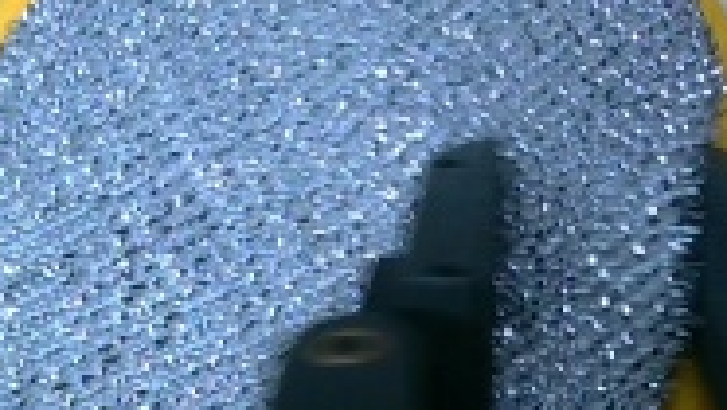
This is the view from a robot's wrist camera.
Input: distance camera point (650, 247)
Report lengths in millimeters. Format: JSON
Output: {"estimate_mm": 88}
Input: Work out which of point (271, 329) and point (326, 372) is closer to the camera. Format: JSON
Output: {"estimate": "point (326, 372)"}
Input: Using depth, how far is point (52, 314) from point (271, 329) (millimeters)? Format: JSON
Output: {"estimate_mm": 27}
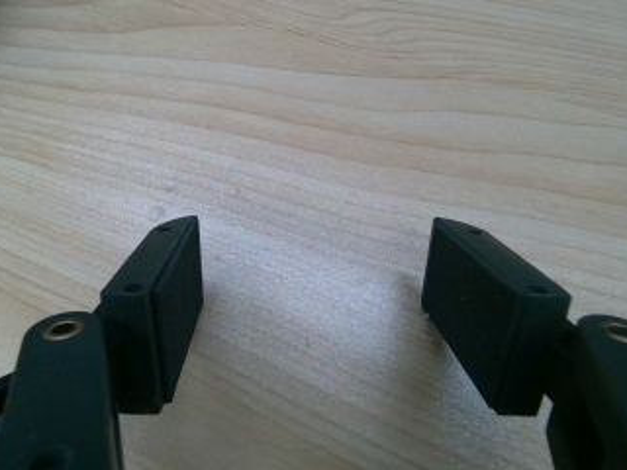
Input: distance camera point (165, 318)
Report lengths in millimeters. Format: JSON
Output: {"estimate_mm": 68}
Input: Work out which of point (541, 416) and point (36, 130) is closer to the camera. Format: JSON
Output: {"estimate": "point (541, 416)"}
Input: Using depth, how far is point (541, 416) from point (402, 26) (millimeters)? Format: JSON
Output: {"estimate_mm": 139}
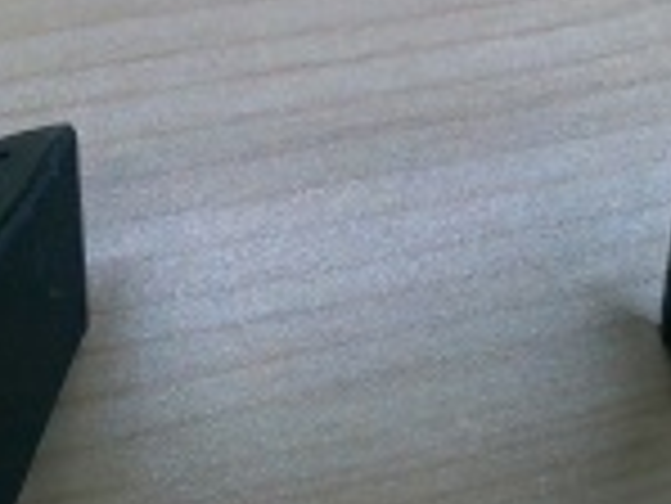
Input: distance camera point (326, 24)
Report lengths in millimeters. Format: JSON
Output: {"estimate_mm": 129}
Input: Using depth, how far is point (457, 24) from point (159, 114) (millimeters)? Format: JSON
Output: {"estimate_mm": 41}
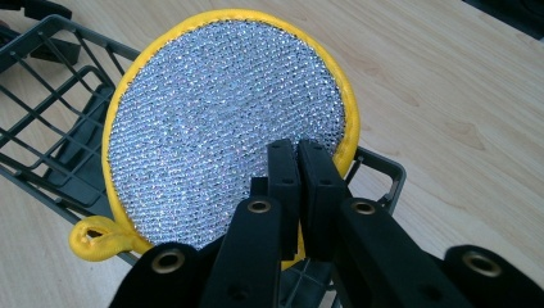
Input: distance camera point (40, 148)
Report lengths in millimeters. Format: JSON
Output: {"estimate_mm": 247}
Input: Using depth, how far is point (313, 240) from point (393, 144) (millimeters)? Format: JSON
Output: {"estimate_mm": 197}
